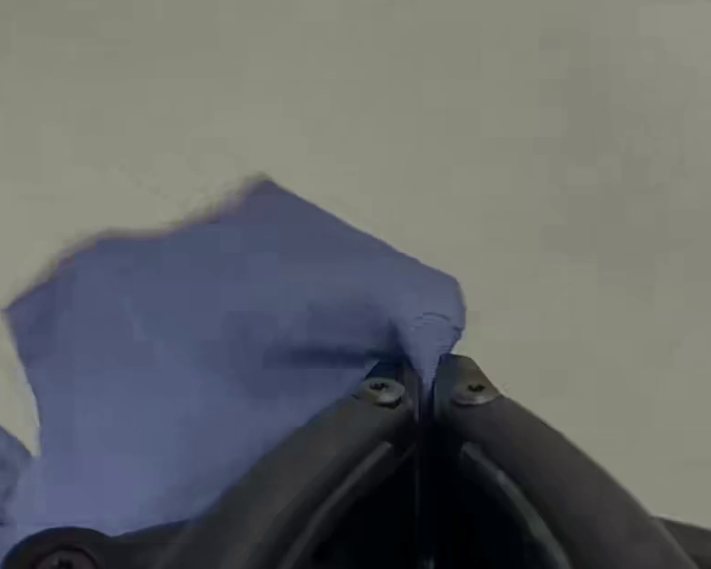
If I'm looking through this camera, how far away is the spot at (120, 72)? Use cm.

The depth is 36.4 cm.

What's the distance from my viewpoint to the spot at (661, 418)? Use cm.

About 23.1 cm from the camera.

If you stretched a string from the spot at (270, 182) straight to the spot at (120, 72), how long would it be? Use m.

Somewhere around 0.193 m.

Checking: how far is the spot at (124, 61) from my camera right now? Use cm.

Close to 37.3 cm.

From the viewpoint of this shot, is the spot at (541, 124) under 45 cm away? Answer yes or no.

yes

